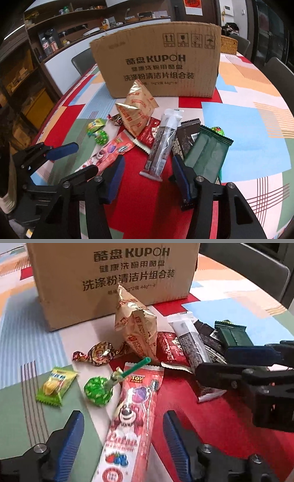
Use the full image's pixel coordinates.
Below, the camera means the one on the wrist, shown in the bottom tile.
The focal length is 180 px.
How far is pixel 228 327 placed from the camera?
0.21 m

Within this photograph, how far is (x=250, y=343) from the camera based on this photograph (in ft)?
0.66

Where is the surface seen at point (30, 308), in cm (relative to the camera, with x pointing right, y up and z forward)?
(-19.3, 9.4, 24.7)

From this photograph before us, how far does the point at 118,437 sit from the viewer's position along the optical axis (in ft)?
0.42

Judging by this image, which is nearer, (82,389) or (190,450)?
(190,450)

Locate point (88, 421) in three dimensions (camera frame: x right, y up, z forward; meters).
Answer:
(-0.049, -0.051, 0.142)

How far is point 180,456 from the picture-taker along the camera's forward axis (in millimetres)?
77

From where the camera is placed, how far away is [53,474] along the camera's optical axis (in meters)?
0.06

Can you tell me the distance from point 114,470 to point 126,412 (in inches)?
1.89

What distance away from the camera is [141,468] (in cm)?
11.4

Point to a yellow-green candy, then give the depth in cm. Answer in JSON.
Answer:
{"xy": [55, 385], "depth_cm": 14.4}

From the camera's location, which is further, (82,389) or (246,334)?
(246,334)

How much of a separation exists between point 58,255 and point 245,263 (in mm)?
681

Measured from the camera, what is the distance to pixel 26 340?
19.7 cm

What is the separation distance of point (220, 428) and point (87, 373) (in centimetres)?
14.2

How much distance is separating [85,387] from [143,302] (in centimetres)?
16.3

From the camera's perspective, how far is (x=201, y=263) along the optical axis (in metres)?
0.49

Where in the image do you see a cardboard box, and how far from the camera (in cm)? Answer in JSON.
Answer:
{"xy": [113, 267], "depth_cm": 18.8}

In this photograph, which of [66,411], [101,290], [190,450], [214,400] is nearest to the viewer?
[190,450]
